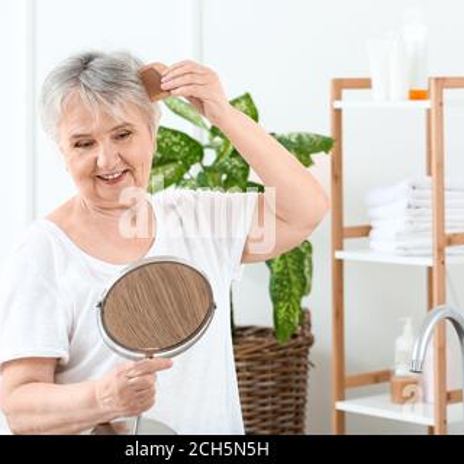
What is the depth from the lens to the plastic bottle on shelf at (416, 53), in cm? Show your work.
Opposite edges: (414, 7), (415, 100)
Physical span across the line of sight ≈ 21.3 cm
Span in pixels = √((415 − 414)² + (100 − 7)²) = 93 px
Focal length ≈ 1880 px
Distance from the camera = focal length × physical span / span in pixels = 1880 × 21.3 / 93 = 430.6 cm
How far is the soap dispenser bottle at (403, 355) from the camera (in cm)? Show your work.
Opposite edges: (408, 317), (404, 403)
Physical span across the line of sight ≈ 20.9 cm
Span in pixels = √((408 − 404)² + (403 − 317)²) = 86 px
Distance from the camera = focal length × physical span / span in pixels = 1880 × 20.9 / 86 = 456.9 cm
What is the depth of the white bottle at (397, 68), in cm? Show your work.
Opposite edges: (399, 35), (399, 100)
Physical span across the line of sight ≈ 15.0 cm
Span in pixels = 100 − 35 = 65 px
Distance from the camera = focal length × physical span / span in pixels = 1880 × 15.0 / 65 = 433.8 cm
